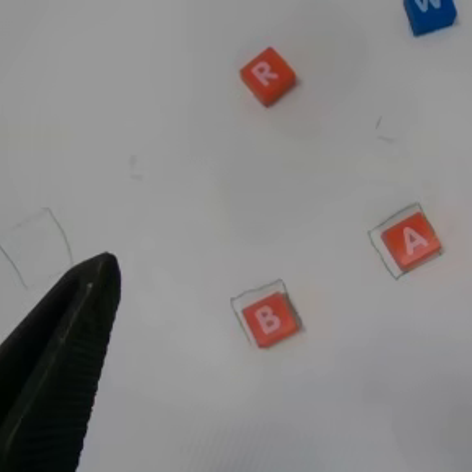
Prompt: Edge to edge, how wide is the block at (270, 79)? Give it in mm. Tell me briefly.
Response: The span of the block at (270, 79) from edge to edge is 33 mm.

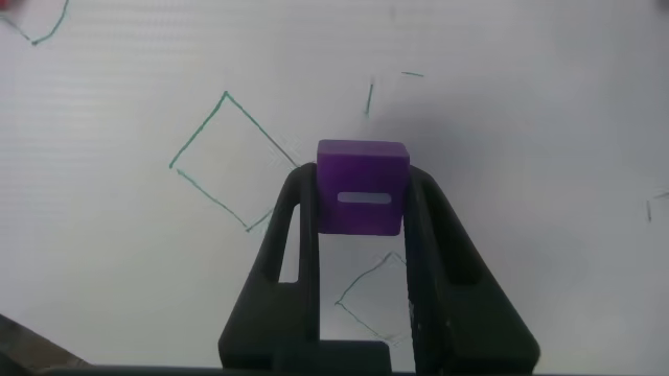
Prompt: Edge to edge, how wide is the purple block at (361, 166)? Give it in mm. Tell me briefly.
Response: The span of the purple block at (361, 166) from edge to edge is 28 mm.

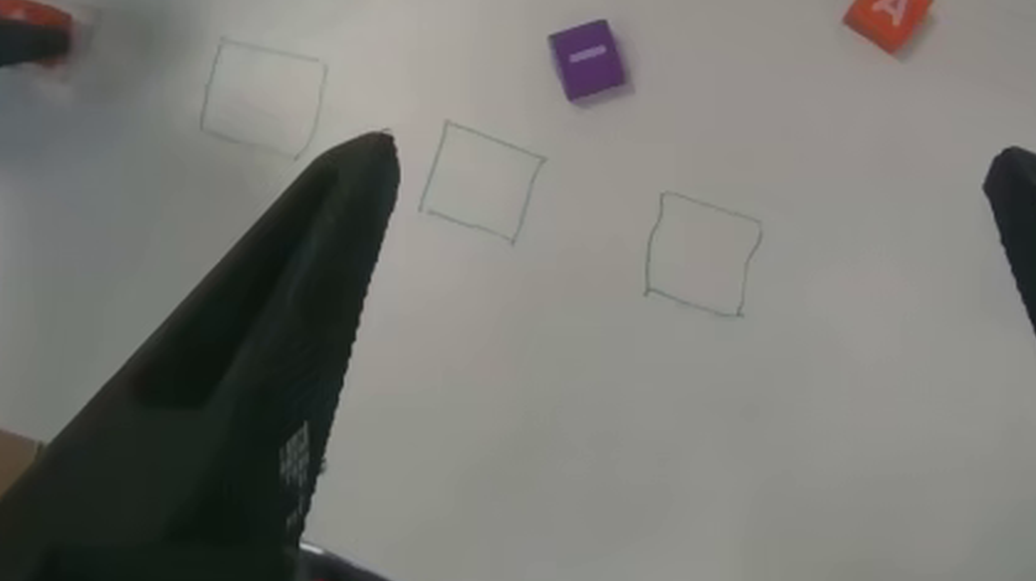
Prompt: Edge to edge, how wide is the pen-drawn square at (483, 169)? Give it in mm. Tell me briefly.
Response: The span of the pen-drawn square at (483, 169) from edge to edge is 48 mm.

